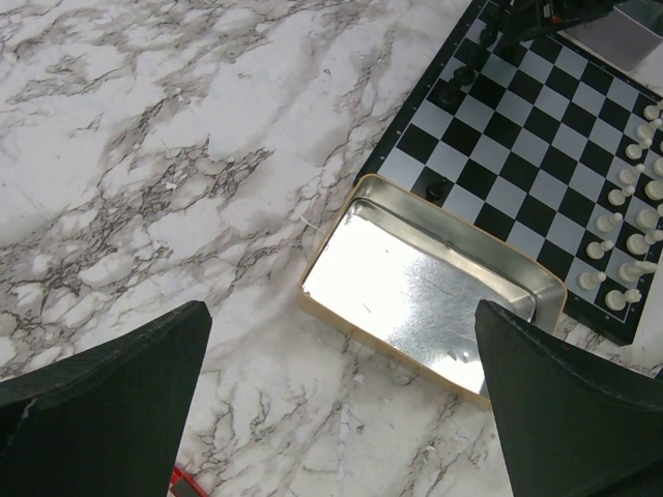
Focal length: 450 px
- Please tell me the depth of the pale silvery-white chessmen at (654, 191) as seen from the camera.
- 41.6 centimeters
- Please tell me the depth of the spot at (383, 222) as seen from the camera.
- 39.4 centimeters
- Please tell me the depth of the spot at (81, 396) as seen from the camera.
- 8.3 centimeters
